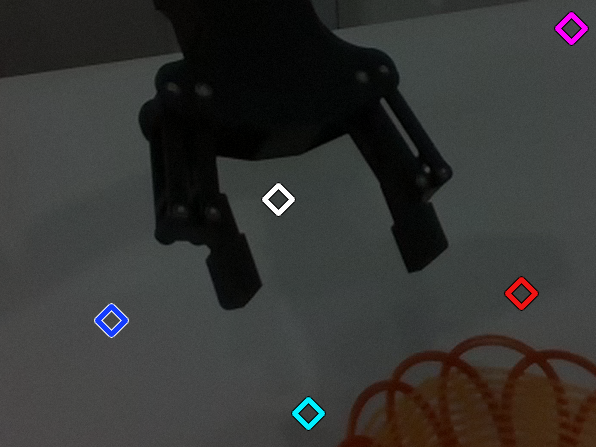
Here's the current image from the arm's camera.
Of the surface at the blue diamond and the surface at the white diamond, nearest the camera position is the surface at the blue diamond.
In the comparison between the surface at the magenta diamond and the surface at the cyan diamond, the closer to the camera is the surface at the cyan diamond.
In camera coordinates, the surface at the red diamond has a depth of 51.8 cm.
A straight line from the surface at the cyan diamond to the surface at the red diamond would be 13.5 cm long.
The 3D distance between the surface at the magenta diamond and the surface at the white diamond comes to 33.2 cm.
